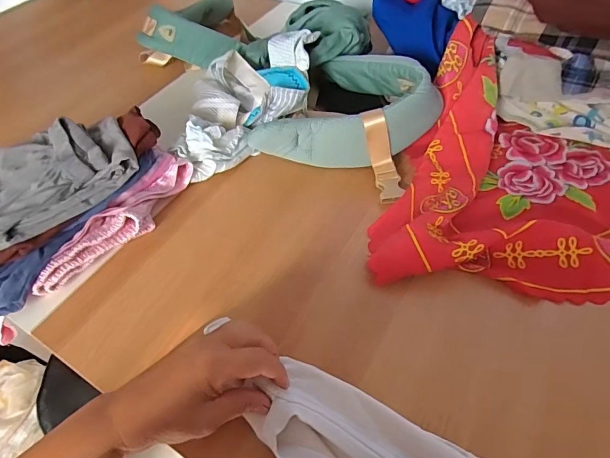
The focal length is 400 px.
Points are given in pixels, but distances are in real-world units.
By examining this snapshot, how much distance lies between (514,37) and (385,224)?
0.997 feet

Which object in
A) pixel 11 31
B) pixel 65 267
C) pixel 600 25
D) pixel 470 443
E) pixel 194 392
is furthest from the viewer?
pixel 11 31

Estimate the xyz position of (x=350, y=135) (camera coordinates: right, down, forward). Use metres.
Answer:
(0.057, -0.119, 0.514)

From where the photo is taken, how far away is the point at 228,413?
0.31 metres

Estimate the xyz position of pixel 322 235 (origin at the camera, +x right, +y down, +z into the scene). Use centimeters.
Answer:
(2.1, 0.8, 48.6)

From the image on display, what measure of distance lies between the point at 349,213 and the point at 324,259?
0.07 metres

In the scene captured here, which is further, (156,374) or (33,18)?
(33,18)

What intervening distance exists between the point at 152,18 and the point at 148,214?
357 mm

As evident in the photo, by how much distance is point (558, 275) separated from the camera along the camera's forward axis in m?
0.44

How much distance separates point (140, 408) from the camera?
0.949 feet

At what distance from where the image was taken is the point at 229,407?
1.026 feet

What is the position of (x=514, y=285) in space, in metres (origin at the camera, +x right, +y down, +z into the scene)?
(0.216, 0.058, 0.425)

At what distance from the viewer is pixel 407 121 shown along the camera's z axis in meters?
0.52

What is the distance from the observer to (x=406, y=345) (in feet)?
1.27

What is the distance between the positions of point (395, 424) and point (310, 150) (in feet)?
1.14

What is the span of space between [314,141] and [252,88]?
6.20 inches

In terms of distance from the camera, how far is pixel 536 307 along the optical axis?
41.7 cm

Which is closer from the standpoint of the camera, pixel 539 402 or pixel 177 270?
pixel 539 402

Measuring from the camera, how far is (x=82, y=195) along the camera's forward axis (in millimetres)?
464

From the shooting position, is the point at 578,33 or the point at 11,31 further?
the point at 11,31

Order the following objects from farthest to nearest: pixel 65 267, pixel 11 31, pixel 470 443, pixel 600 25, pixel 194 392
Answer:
pixel 11 31, pixel 600 25, pixel 65 267, pixel 470 443, pixel 194 392

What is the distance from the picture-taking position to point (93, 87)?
2.359 ft

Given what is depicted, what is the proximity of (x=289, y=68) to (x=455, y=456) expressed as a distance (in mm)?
502
